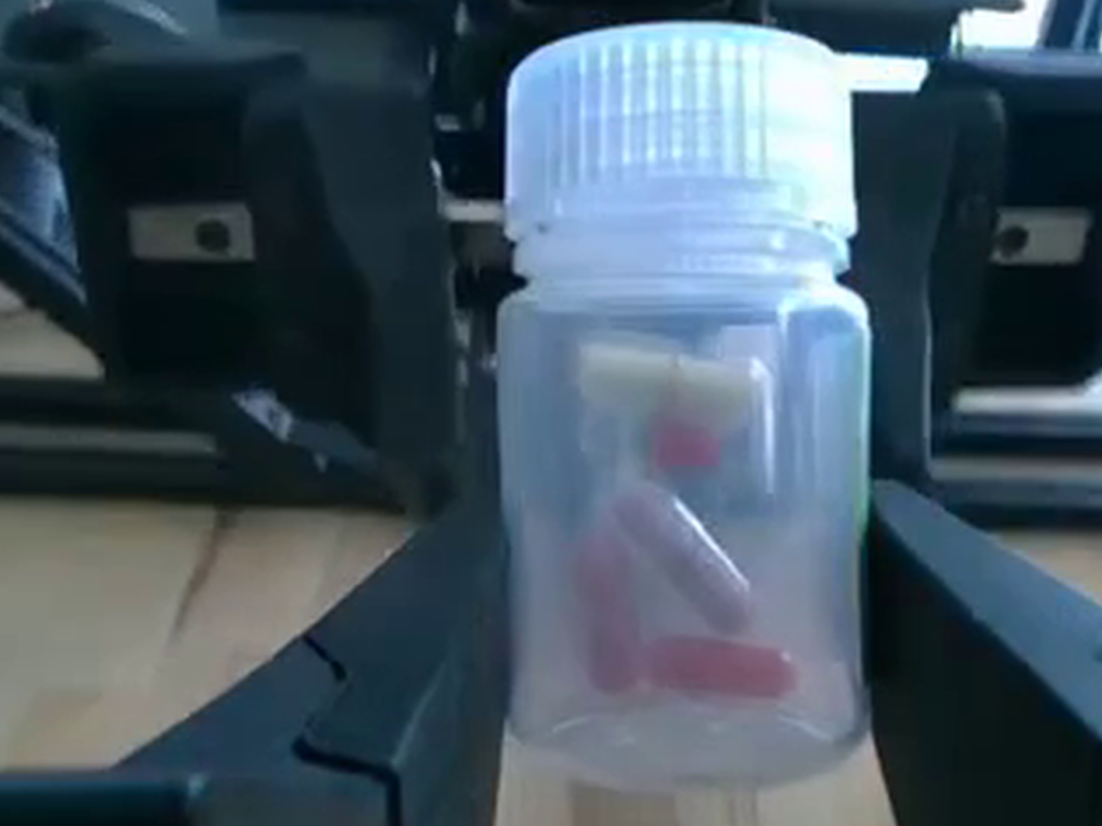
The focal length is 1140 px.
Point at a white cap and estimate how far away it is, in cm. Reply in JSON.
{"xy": [673, 117], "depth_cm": 9.4}
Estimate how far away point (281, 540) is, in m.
0.508
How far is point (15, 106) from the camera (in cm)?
78.8
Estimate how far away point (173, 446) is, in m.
0.538
